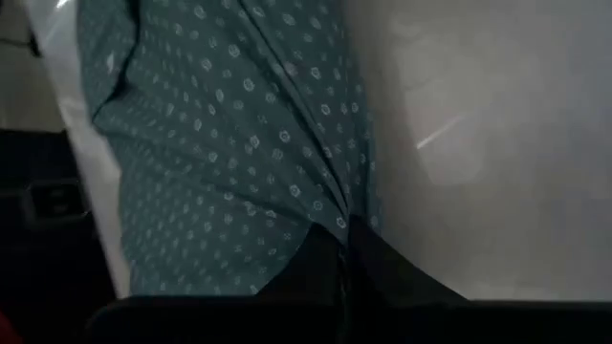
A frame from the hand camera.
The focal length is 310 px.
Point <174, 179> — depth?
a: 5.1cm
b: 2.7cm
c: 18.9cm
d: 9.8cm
c
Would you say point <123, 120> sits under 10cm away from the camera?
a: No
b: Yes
a
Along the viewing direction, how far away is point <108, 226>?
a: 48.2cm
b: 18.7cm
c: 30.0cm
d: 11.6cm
c
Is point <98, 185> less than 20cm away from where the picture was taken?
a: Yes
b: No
b
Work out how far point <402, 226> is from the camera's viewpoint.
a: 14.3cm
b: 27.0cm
a
